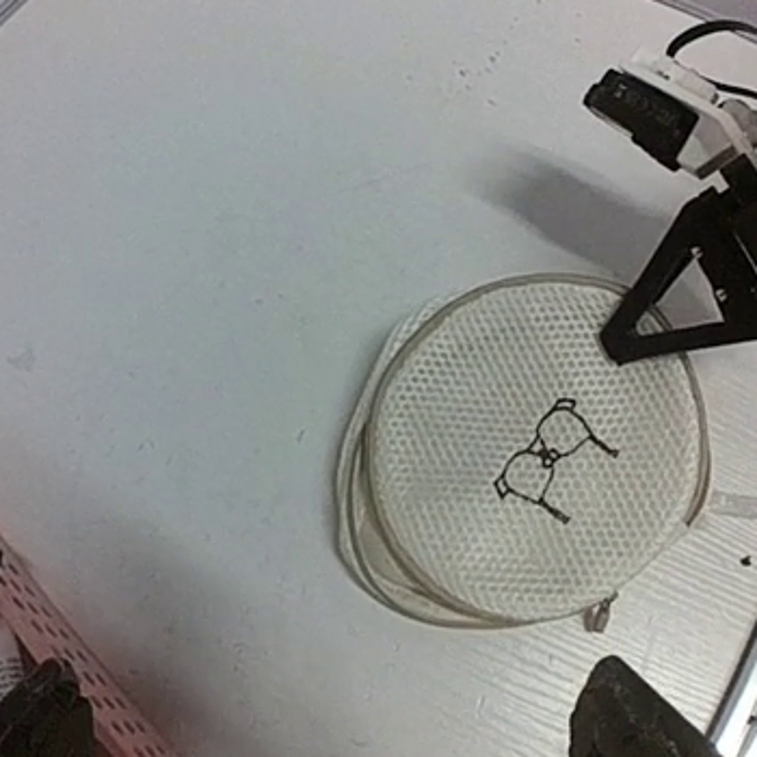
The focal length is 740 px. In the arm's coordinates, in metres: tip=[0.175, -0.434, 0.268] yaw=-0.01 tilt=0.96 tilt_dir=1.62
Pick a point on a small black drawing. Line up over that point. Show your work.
Small black drawing: at (563, 433)
Where the gripper would land: (381, 706)
Error right in the picture ~ 0.083 m
Error up in the picture ~ 0.112 m
Picture right, in the arm's axes = (cos(yaw), sin(yaw)) = (cos(-0.01), sin(-0.01)) = (1.000, -0.010)
Picture up, in the arm's axes = (-sin(yaw), cos(yaw)) = (0.010, 1.000)
Move = error right * picture right + error up * picture up = 0.083 * (1.000, -0.010) + 0.112 * (0.010, 1.000) = (0.084, 0.111) m
Goal = tip + move = (0.175, -0.434) + (0.084, 0.111) = (0.259, -0.323) m
Distance to move = sqrt(0.084**2 + 0.111**2) = 0.139 m
Lined up before moving (within 0.02 m)? 0.139 >= 0.02, so no
